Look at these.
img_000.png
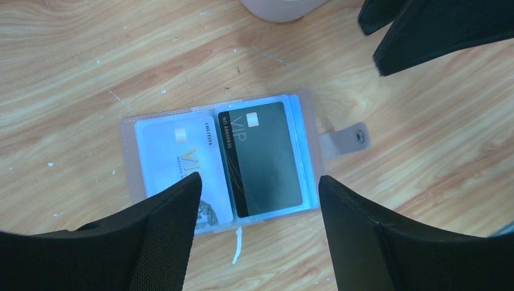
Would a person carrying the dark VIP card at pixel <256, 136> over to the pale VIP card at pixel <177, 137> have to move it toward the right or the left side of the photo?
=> left
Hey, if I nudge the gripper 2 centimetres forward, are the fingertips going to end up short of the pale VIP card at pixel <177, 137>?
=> Yes
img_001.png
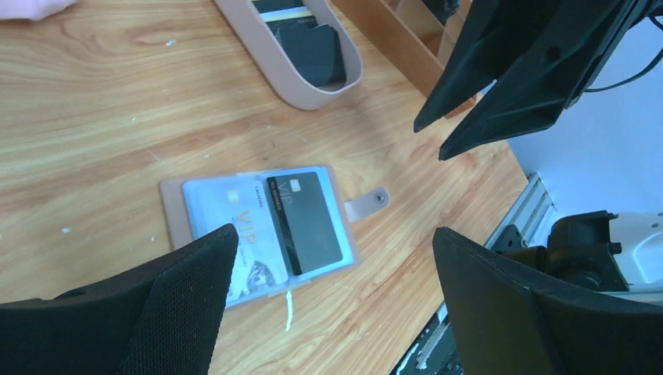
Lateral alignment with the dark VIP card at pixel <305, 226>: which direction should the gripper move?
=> left
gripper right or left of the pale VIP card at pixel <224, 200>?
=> right
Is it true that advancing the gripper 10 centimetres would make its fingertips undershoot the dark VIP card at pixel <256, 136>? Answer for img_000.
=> No
